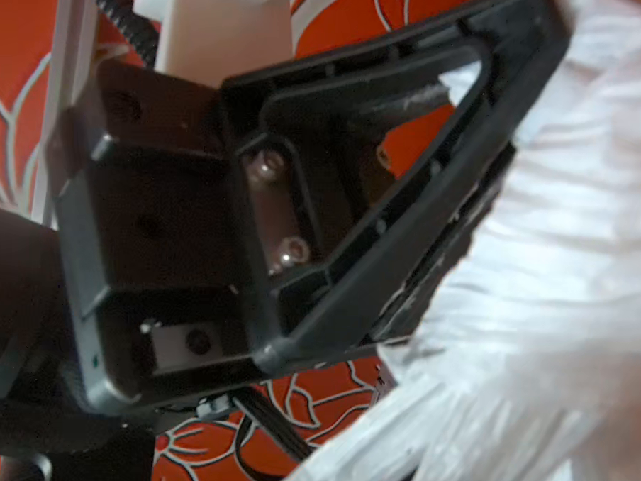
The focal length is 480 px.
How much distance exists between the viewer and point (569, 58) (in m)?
0.072

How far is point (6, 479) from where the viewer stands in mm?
218

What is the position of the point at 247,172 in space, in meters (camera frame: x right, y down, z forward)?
(-0.015, -0.014, 0.117)

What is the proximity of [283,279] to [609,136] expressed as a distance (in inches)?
2.89

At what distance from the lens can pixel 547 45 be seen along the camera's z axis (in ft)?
0.241

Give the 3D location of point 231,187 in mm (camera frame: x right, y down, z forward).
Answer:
(-19, -11, 120)

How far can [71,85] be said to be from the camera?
523mm

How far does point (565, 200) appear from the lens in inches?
2.42

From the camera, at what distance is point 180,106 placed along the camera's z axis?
0.118m

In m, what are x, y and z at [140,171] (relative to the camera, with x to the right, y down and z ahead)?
(-0.037, -0.013, 0.115)

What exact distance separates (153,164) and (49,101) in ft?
1.553

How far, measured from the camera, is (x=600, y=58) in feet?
0.214

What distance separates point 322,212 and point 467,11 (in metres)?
0.050

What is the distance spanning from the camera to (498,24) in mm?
83

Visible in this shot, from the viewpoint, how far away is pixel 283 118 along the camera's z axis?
120mm
